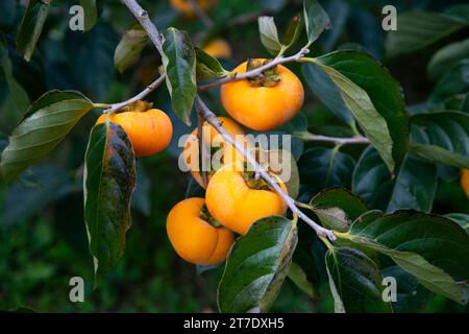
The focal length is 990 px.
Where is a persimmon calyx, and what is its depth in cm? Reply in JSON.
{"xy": [265, 75], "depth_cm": 82.6}
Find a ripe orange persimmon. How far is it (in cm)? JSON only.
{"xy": [264, 97], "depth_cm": 81.6}
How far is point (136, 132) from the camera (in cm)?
79.6
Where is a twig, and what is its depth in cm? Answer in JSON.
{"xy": [261, 169], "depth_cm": 76.7}
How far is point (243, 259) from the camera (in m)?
0.757
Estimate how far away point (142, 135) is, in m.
0.799
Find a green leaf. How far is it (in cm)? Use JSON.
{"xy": [108, 193], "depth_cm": 77.4}
